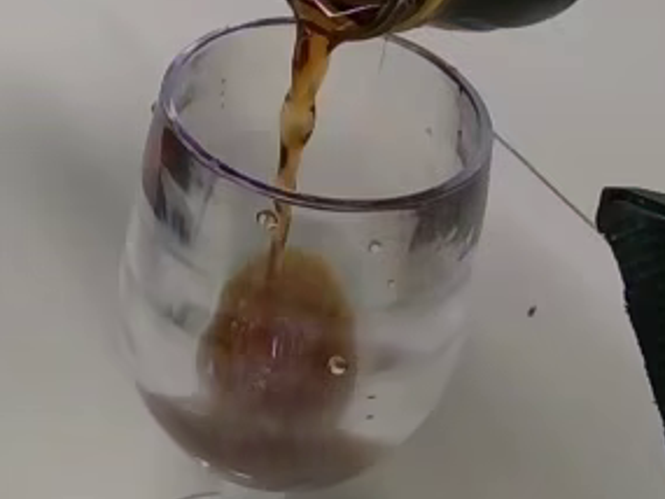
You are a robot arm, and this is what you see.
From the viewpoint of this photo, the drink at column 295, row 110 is 0.177 m away.
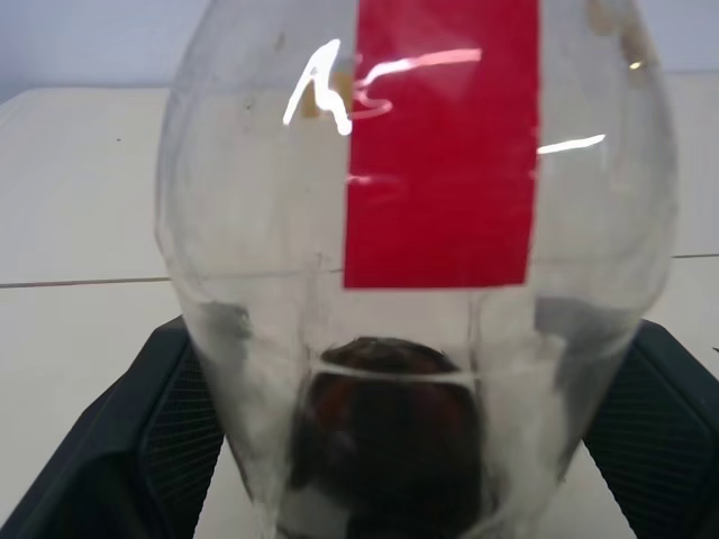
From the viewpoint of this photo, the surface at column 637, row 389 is 0.069 m away.
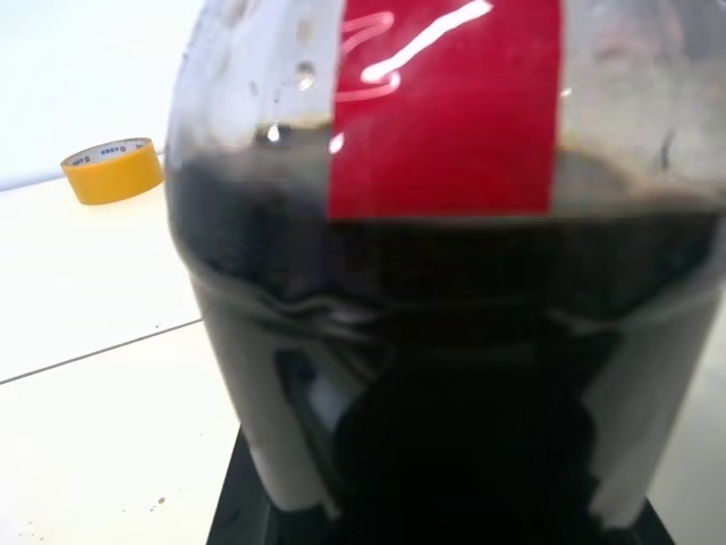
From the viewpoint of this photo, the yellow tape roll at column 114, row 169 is 0.409 m away.
